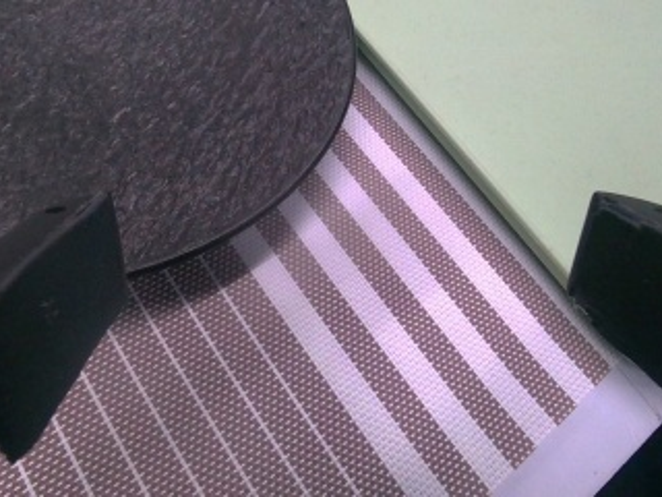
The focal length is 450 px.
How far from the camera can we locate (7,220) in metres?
0.14

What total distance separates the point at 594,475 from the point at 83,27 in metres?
0.26

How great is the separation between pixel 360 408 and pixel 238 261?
6.7 centimetres

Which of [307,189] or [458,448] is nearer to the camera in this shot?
[458,448]

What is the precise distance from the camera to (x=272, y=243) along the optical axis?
6.69 inches

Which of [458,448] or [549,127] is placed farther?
[549,127]

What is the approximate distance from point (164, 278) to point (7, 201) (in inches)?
2.28

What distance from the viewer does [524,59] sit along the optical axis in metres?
0.22

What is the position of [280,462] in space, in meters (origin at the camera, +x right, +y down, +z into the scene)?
(-0.016, 0.068, 0.141)

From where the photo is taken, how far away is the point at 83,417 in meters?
0.14

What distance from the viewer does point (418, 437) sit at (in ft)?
0.49

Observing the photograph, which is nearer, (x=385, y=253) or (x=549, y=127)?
(x=385, y=253)

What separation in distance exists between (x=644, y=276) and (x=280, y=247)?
118 millimetres

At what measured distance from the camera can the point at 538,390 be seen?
0.16 meters

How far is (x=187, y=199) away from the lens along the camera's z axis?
15.3cm

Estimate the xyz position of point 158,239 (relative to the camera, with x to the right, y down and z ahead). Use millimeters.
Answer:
(-56, -3, 143)

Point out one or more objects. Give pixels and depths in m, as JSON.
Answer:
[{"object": "placemat", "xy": [367, 351], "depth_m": 0.159}]

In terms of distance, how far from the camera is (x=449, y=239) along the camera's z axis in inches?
7.16
